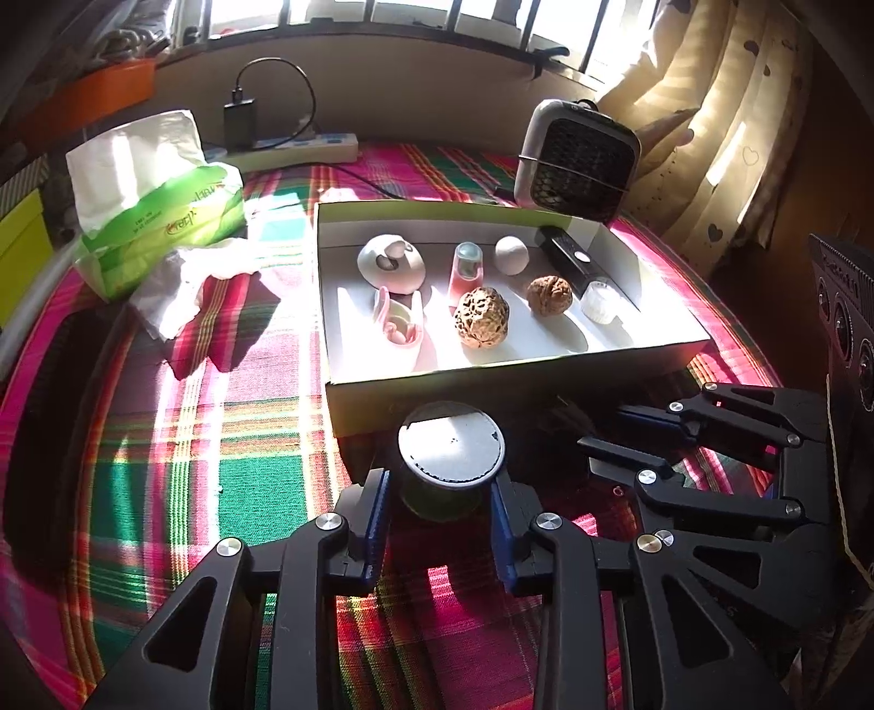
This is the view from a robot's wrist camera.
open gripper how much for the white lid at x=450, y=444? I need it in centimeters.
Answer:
3.5 centimeters
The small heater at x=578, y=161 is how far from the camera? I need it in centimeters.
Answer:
25.9 centimeters
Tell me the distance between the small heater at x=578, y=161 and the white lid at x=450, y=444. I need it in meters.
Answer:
0.304 meters
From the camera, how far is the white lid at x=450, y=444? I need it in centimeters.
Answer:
10.6 centimeters
